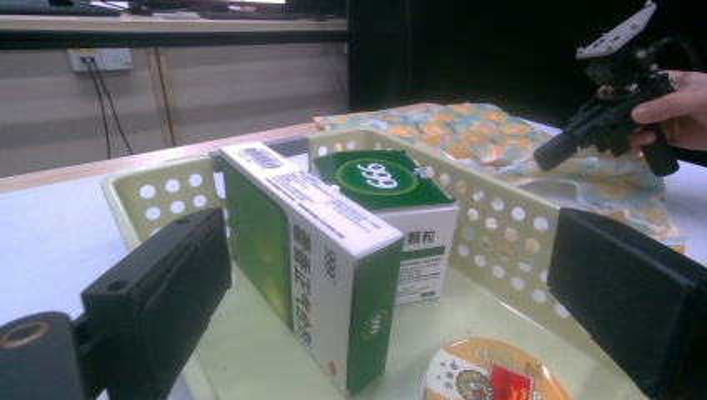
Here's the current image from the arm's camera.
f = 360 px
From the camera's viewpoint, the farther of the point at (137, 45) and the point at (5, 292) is the point at (137, 45).
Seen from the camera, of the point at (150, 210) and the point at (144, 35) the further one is the point at (144, 35).
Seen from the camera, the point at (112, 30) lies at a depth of 96.6 cm.
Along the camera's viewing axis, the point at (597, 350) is 21.5 cm out.
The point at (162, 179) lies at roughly 23.9 cm from the camera.
